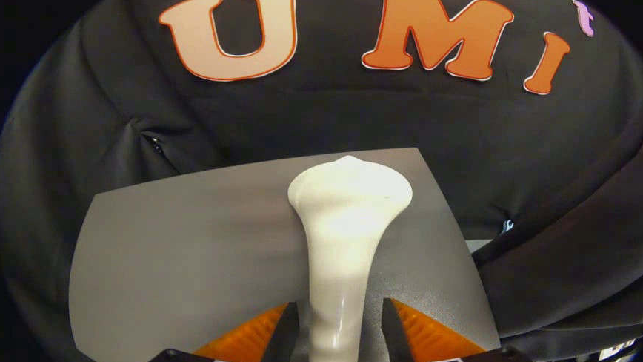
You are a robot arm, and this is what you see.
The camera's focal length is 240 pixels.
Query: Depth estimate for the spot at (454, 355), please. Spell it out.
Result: fifty-eight millimetres
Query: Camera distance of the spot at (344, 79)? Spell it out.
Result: five hundred nine millimetres
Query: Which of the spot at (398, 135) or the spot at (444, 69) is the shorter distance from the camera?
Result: the spot at (444, 69)
